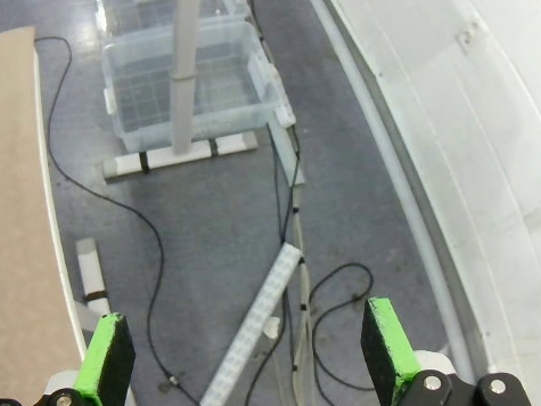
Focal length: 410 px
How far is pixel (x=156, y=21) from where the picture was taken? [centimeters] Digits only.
148.8
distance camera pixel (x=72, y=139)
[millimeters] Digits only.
1260
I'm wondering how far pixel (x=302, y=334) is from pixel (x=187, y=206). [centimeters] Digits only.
52.2
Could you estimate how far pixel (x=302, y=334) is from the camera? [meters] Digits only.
1.191
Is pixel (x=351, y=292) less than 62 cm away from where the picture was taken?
No.
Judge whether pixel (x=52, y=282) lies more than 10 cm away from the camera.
Yes.
